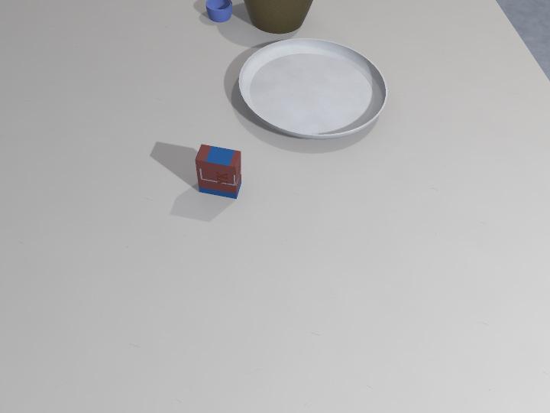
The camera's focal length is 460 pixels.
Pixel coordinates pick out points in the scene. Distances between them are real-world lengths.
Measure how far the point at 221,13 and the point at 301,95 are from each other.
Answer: 21.4 centimetres
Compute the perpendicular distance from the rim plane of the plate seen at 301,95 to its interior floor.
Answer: 1.6 centimetres
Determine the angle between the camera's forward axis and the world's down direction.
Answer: 36 degrees
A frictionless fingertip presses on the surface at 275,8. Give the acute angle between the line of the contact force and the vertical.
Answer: 79 degrees
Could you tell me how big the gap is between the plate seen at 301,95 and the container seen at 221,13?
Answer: 11.1 centimetres
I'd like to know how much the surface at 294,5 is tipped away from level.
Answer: 80 degrees
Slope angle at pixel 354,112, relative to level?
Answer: 0 degrees
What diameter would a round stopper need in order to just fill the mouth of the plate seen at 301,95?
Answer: 20.3 centimetres
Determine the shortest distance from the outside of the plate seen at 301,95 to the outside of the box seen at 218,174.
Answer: 8.9 centimetres
